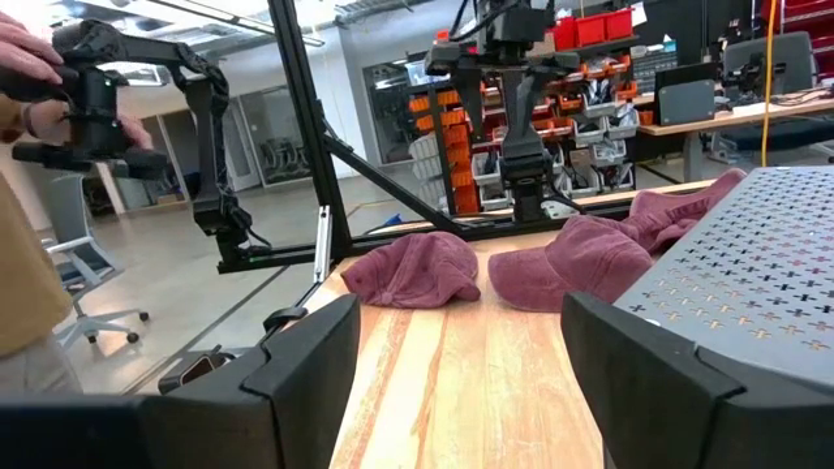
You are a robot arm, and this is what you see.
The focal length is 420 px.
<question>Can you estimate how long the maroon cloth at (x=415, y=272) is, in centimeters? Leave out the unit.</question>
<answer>19</answer>
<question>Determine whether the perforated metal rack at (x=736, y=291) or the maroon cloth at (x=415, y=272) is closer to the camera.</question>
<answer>perforated metal rack</answer>
